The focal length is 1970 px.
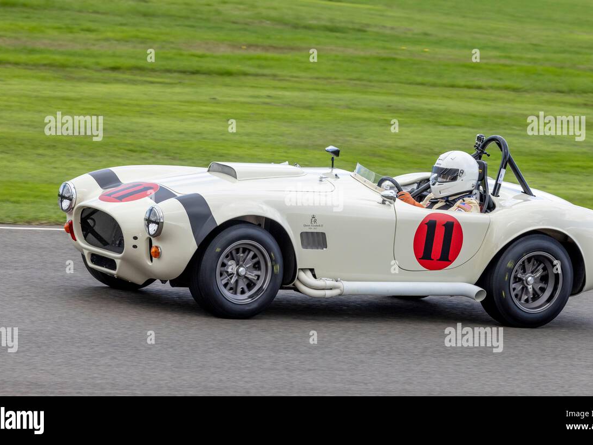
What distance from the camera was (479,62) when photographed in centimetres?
5390

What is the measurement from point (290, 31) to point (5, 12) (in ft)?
27.5

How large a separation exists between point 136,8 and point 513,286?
4452 cm

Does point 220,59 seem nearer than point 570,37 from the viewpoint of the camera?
Yes

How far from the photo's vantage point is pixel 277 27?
57132 mm

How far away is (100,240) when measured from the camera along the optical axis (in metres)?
14.2

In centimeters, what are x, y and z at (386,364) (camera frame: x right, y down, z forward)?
(56, 88, 1221)

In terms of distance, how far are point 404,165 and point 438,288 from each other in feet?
57.8

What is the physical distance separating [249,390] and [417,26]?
54.9 m

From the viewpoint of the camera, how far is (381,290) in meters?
14.1

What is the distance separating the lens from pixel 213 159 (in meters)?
30.8

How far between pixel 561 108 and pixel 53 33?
1282 centimetres

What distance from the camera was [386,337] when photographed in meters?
13.6

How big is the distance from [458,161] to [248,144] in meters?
17.7

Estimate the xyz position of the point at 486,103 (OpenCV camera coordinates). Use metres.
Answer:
(4.24, -2.67, 44.09)

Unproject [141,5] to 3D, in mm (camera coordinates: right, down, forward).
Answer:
(-4677, -6535, 59388)

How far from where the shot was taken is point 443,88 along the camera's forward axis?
153 feet

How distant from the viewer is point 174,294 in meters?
15.3

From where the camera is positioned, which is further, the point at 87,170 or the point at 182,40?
the point at 182,40

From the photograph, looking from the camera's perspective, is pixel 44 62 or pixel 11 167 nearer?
pixel 11 167

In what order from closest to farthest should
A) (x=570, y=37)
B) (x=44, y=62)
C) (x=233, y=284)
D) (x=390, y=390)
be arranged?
(x=390, y=390)
(x=233, y=284)
(x=44, y=62)
(x=570, y=37)

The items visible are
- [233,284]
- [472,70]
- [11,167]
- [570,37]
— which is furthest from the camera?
[570,37]

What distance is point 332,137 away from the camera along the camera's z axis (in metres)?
34.8
